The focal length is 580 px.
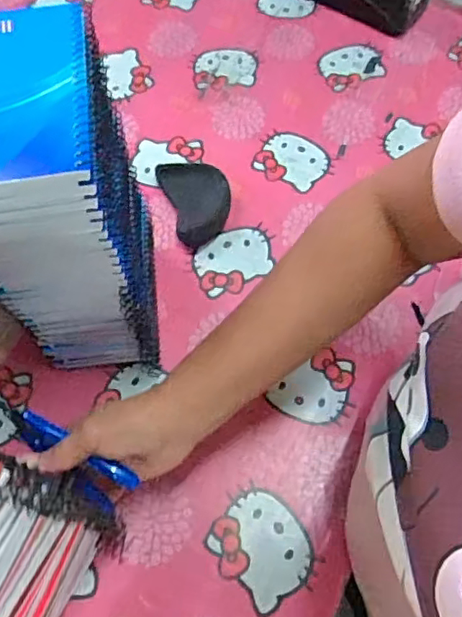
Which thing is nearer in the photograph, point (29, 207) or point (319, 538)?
point (29, 207)

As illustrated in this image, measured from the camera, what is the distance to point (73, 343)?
48.8 centimetres

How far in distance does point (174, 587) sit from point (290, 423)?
0.159m

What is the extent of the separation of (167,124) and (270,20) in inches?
8.65

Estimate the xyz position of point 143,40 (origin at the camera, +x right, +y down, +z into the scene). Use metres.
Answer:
(-0.112, -0.343, 0.713)

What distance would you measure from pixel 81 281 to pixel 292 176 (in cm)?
32.0

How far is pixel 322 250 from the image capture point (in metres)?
0.395

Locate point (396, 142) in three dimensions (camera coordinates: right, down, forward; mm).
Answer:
(191, -191, 652)

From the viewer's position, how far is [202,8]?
744 mm

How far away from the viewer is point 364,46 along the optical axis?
0.707 meters

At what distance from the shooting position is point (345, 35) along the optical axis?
0.717m

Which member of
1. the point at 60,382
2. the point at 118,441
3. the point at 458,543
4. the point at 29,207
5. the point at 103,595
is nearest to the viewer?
the point at 458,543

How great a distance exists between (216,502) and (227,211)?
0.932 ft

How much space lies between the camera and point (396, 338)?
0.567m

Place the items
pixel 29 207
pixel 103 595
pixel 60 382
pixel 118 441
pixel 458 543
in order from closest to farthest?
pixel 458 543 → pixel 29 207 → pixel 118 441 → pixel 103 595 → pixel 60 382

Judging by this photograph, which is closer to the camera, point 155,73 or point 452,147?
point 452,147

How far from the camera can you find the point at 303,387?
534 millimetres

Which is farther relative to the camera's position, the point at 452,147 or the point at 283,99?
the point at 283,99

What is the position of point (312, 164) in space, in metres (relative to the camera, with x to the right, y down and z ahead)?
(0.092, -0.162, 0.636)

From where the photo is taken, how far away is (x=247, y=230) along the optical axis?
1.961 feet

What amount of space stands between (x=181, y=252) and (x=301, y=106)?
0.791ft

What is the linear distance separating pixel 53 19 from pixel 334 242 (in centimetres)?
22.7

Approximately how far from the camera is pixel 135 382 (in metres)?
0.537
